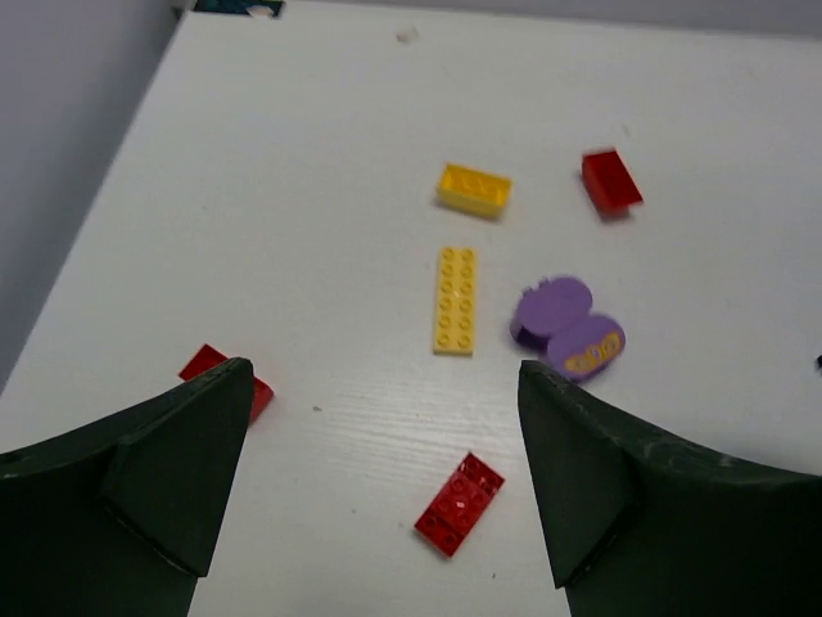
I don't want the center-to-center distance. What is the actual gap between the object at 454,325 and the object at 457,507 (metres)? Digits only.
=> 0.08
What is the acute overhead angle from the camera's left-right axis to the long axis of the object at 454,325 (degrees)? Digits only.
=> 85
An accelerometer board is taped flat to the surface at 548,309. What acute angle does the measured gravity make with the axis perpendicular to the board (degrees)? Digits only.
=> 1
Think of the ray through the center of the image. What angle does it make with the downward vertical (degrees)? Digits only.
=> 26
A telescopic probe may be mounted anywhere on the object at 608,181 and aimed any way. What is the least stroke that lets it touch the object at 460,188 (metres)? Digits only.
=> 0.07
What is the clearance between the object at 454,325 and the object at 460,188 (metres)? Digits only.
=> 0.04
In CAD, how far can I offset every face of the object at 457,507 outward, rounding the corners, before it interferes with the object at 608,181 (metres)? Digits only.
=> 0.24
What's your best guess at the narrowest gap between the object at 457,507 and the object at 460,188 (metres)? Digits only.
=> 0.21
